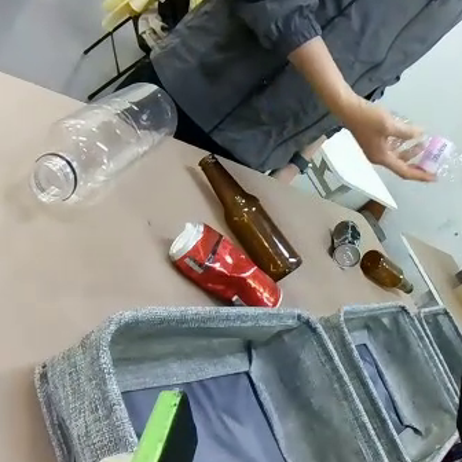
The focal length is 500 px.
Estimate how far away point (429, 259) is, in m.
2.314
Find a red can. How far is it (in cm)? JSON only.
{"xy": [205, 256], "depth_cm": 49.8}
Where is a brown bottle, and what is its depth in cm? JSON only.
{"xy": [248, 219], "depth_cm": 62.7}
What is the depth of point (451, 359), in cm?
105.7
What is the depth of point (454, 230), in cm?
398.2
